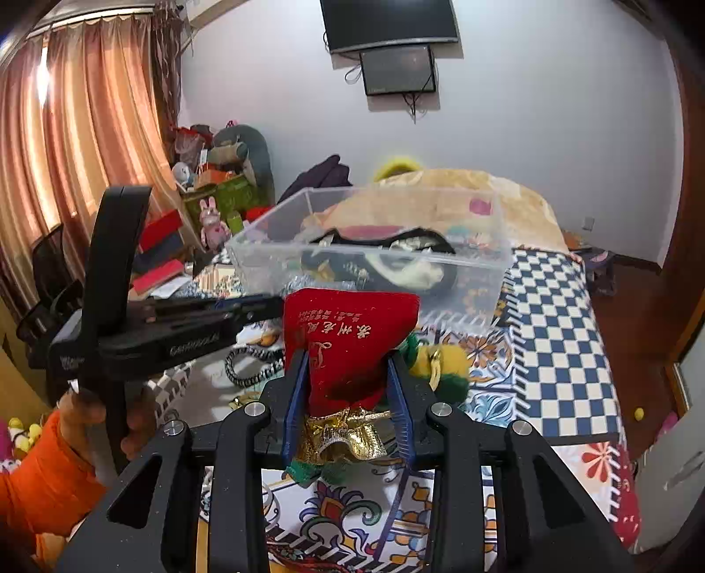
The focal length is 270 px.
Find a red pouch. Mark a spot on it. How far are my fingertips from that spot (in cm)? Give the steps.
Where the fingertips would meet: at (346, 367), depth ≈ 12.9 cm
Red pouch: at (346, 331), depth ≈ 11.3 cm
Forward = object depth - fingertip depth = 11.3 - 12.9 = -1.6 cm
Right of the fingertips ≈ 0.0 cm
Down from the fingertips ≈ -2.0 cm
Distance = √(forward² + right² + down²) = √((-1.6)² + 0.0² + (-2.0)²) = 2.6 cm
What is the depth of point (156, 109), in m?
1.32
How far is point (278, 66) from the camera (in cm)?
128.0
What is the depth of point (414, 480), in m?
0.13
